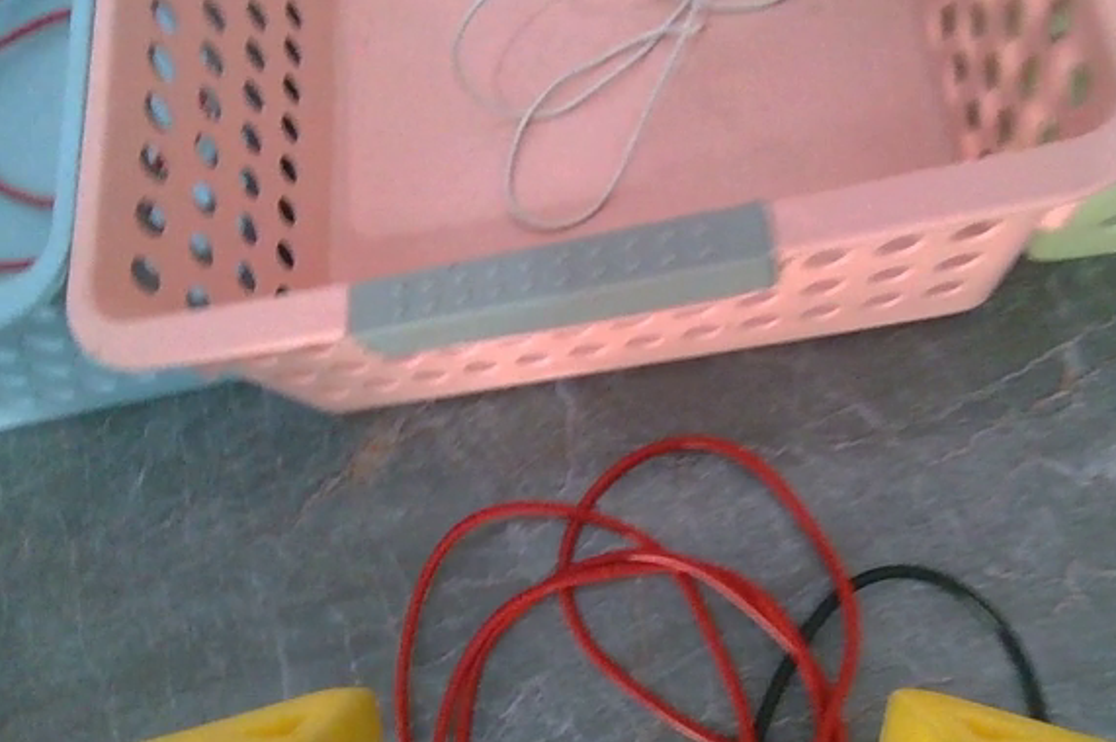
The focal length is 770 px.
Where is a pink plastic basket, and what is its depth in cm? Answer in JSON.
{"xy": [858, 151], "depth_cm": 21.6}
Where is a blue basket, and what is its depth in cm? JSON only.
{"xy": [45, 377], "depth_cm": 21.5}
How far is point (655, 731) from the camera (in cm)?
19.4
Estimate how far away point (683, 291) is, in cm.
13.7
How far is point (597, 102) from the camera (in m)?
0.239
